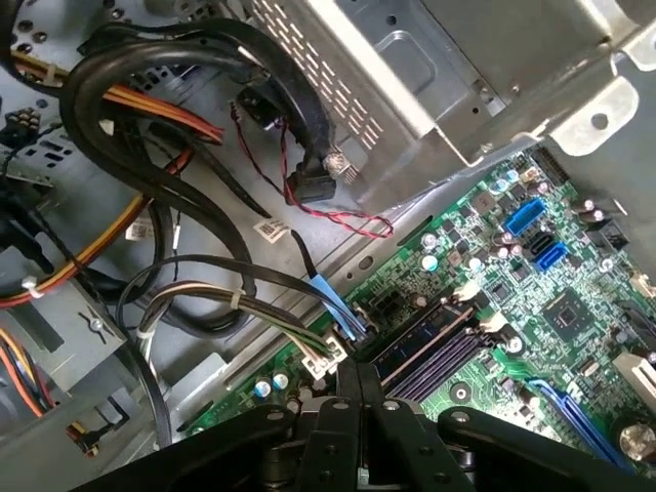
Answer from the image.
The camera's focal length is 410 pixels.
Check which of pixel [592, 403] and pixel [141, 357] is farther from the camera.
pixel [592, 403]
What is the distance between the metal drive cage at [429, 62] and pixel [610, 276], measured point to point in inches? Leave out the unit.
6.1
Between pixel [18, 183] and pixel [141, 357], how far is it in inches? Leave out the unit.
4.0
How far away from the viewer does the metal drive cage at [429, 62] sit in inches? Leave out the unit.
9.0
Compute the depth of pixel [532, 170] in camera coordinates. Answer in inches. Leave out the unit.
8.4
If I'm looking through this camera, how far away is pixel [299, 202] in inches? Leave out the unit.
7.1
